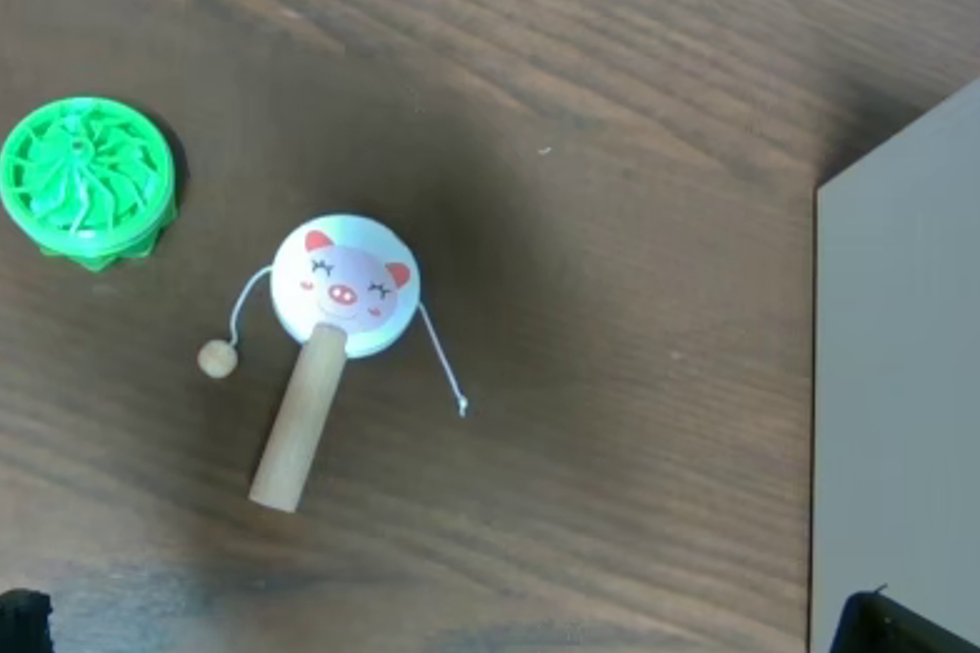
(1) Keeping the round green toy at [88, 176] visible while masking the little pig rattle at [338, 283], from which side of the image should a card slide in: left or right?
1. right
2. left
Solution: 1. right
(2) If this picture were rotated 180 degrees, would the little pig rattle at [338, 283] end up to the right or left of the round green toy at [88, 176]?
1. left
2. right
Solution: 1. left
